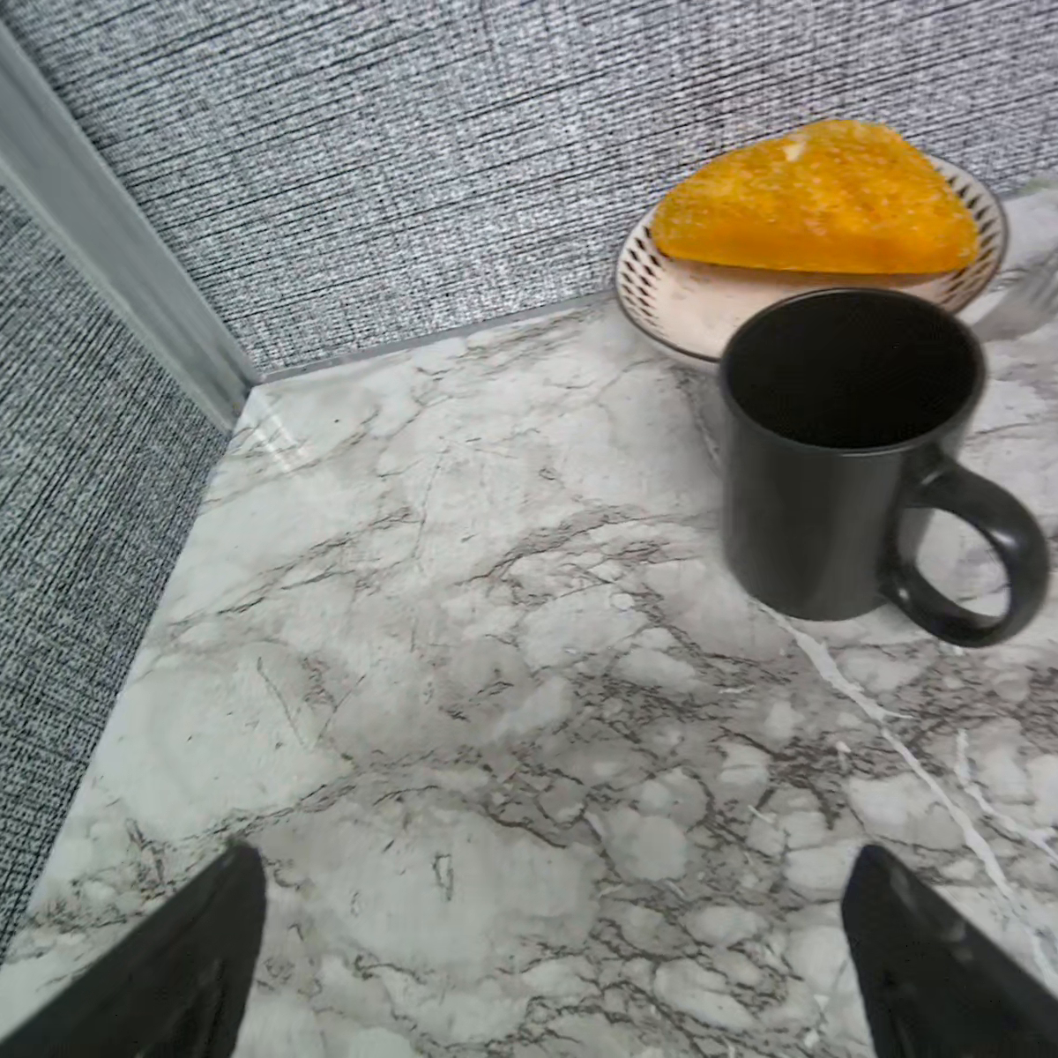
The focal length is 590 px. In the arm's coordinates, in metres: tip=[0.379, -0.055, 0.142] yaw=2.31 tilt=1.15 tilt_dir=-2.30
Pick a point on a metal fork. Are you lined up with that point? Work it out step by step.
Metal fork: at (1054, 280)
Spot straight below the gripper: (635, 958)
Offset right in the image ≈ 0.256 m
Offset up in the image ≈ 0.281 m
Image right, in the arm's axes = (cos(yaw), sin(yaw)) = (cos(2.31), sin(2.31)) = (-0.674, 0.739)
Image up, in the arm's axes = (-sin(yaw), cos(yaw)) = (-0.739, -0.674)
Move = offset right * image right + offset up * image up = 0.256 * (-0.674, 0.739) + 0.281 * (-0.739, -0.674) = (-0.380, 0.000) m
Target = tip + move = (0.379, -0.055) + (-0.380, 0.000) = (-0.001, -0.055) m
Length of the move = sqrt((-0.380)^2 + 0.000^2) = 0.380 m
Lined up (within 0.02 m)? 0.380 >= 0.02, so no
